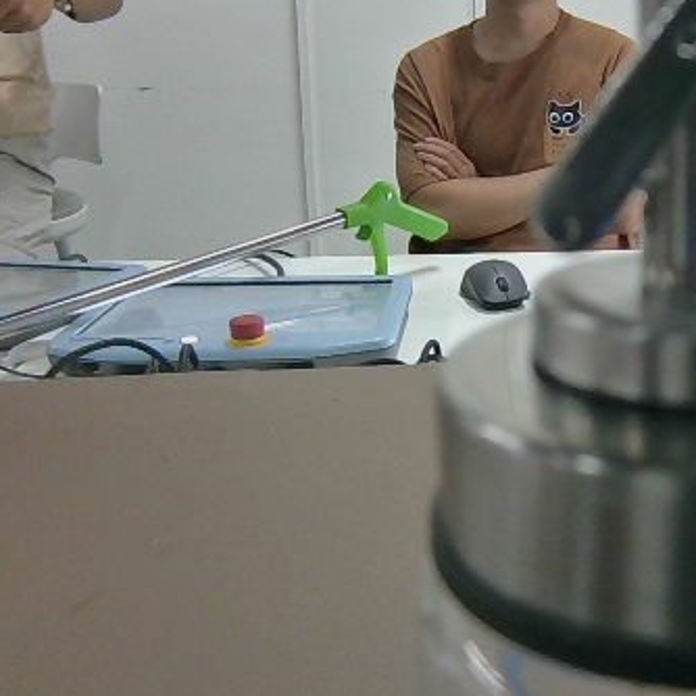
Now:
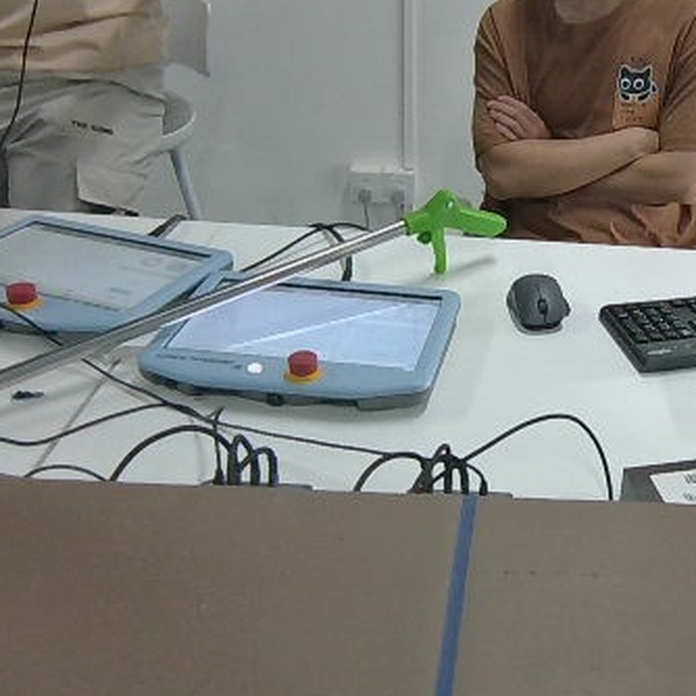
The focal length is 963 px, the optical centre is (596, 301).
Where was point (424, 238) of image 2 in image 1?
[363, 234]
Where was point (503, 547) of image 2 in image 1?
hidden
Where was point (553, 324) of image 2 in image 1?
[515, 302]
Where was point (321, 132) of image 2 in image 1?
[221, 245]
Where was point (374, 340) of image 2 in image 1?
[322, 315]
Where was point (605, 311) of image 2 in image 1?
hidden
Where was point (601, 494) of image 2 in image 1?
hidden
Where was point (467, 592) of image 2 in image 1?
hidden
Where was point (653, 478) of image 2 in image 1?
hidden
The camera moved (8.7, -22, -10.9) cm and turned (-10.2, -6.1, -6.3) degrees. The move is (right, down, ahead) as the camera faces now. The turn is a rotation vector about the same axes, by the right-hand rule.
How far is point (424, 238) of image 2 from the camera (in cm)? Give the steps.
Match in image 1: (363, 234)
Lens distortion: small
Without the rotation = (363, 234) rotated by (10.2, 6.1, 6.3) degrees = (482, 41)
Disparity in y = 41 − 238 = -197 px
Pixels from centre = 41 − 301 = -260 px
Depth = (focal length × move down − pixels from centre × move ahead) / disparity = (963 × (-22) − (-260) × (-10.9)) / (-197) = (-21186 − 2834) / (-197) = -24020 / (-197) = 121.9 cm
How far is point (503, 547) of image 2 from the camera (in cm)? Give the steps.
Match in image 1: hidden, so can't triangulate
Depth by eye ≈ 67.2 cm
